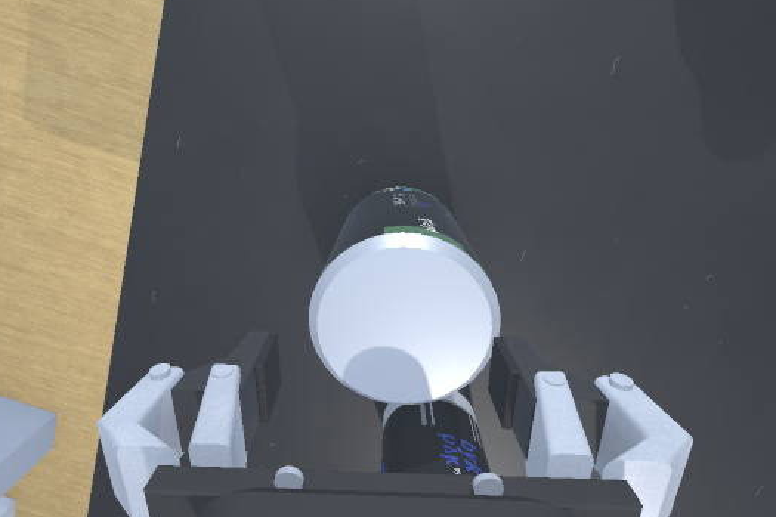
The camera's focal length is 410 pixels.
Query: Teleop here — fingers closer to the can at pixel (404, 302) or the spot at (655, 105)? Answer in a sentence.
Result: Looking at the can at pixel (404, 302) and the spot at (655, 105), the one closer to the robot's fingers is the can at pixel (404, 302).
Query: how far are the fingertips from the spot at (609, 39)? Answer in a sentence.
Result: Measured at the fingertips, my distance to the spot at (609, 39) is 8.5 in.
